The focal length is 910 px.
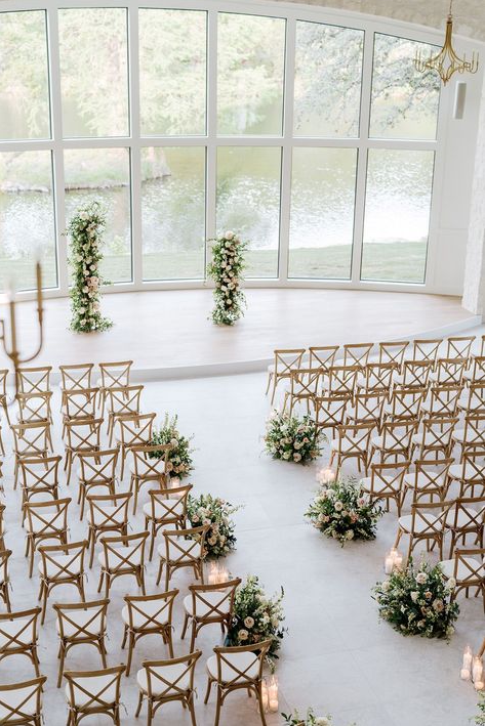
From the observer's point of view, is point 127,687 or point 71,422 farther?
point 71,422

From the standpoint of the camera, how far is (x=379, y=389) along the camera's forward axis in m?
13.3

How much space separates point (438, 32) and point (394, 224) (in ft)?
13.5

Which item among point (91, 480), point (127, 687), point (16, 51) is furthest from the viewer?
point (16, 51)

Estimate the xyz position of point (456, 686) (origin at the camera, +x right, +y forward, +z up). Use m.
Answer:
(1.88, 8.02, -2.85)

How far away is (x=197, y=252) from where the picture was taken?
20343 millimetres

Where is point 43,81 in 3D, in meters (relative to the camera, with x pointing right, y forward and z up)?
(-3.95, 18.15, 5.60)

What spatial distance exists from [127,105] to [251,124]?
2722mm

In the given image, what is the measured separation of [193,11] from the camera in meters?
18.8

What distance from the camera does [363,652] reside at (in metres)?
8.42

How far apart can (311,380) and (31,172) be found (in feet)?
28.0

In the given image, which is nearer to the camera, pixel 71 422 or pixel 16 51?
pixel 71 422

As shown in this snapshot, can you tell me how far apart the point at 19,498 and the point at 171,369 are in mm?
4589

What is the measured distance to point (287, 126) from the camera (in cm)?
1973

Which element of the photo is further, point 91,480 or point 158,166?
point 158,166

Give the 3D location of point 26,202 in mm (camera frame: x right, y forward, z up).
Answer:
(-4429, 18701, 3296)

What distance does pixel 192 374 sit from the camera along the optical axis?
15.4m

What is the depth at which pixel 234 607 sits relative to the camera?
26.9 feet

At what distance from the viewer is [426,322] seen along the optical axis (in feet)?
59.9

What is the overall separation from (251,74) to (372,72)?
8.48 feet

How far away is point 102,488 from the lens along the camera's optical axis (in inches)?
406

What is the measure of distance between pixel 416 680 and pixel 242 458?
4.77m

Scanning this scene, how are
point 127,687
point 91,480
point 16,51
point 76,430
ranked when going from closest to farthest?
point 127,687 → point 91,480 → point 76,430 → point 16,51
